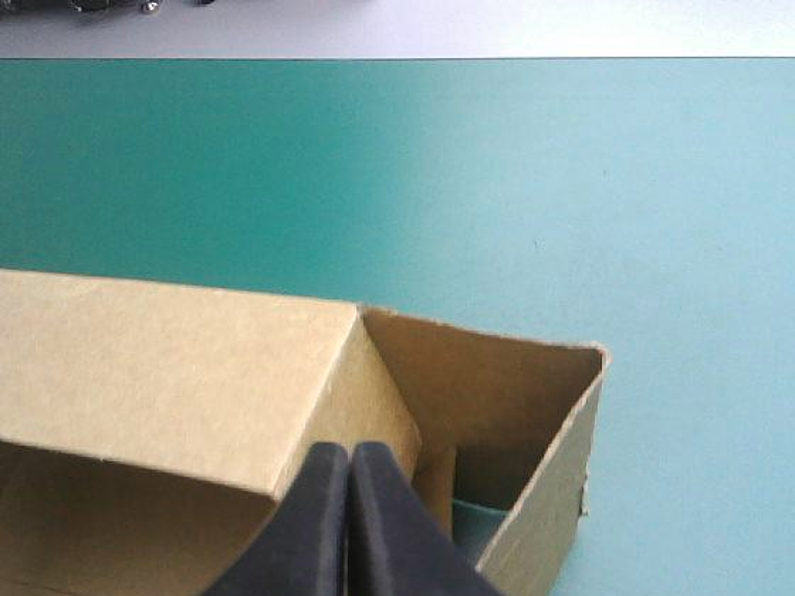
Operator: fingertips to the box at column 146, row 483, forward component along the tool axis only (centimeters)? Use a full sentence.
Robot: Along the tool axis, the box at column 146, row 483 sits beyond the tool tip by 30 centimeters.
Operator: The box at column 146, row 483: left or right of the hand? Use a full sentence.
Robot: To bring the tool in line with the box at column 146, row 483, nudge it left.
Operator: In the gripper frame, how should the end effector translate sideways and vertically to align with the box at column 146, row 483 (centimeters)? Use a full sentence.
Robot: In the tool frame, pointing the fingers straight at the box at column 146, row 483 calls for a shift of 13 centimeters to the left and 20 centimeters down.
